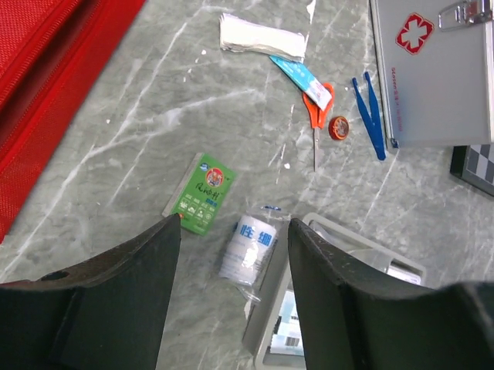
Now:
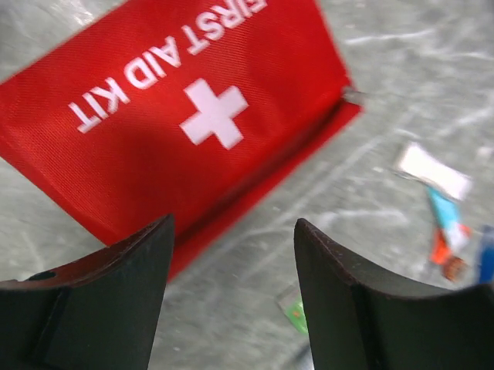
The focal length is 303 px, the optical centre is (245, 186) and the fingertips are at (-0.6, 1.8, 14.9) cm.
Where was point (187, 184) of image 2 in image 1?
out of view
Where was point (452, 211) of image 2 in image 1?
[306, 72]
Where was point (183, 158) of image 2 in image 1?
out of view
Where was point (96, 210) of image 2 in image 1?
out of view
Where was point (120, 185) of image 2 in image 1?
out of view
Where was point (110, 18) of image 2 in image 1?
out of view
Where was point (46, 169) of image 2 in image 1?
out of view
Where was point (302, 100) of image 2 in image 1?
out of view
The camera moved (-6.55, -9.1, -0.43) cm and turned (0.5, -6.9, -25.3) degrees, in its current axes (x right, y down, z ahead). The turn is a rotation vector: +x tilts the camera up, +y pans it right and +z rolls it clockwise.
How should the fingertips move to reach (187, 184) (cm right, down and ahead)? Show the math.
Match in image 1: out of view, so can't triangulate
Estimated depth: about 16.1 cm
Right of the camera = (x - centre x) * depth / focal length = (187 - 245) * 16.1 / 303 = -3.1 cm
Down from the camera = (y - centre y) * depth / focal length = (184 - 186) * 16.1 / 303 = -0.1 cm
From the fingertips = (right, down, depth) - fingertips = (-3.1, -0.1, 16.1) - (-0.6, 1.8, 14.9) = (-2.5, -1.9, 1.2) cm
If I closed now, would that point be between the fingertips? no
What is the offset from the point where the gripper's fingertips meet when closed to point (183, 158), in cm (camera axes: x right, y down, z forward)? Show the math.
Match in image 1: out of view, so can't triangulate
Estimated depth: about 15.7 cm
Right of the camera = (x - centre x) * depth / focal length = (183 - 245) * 15.7 / 303 = -3.2 cm
Down from the camera = (y - centre y) * depth / focal length = (158 - 186) * 15.7 / 303 = -1.5 cm
From the fingertips = (right, down, depth) - fingertips = (-3.2, -1.5, 15.7) - (-0.6, 1.8, 14.9) = (-2.6, -3.3, 0.8) cm
If I closed now, would that point be between the fingertips? no
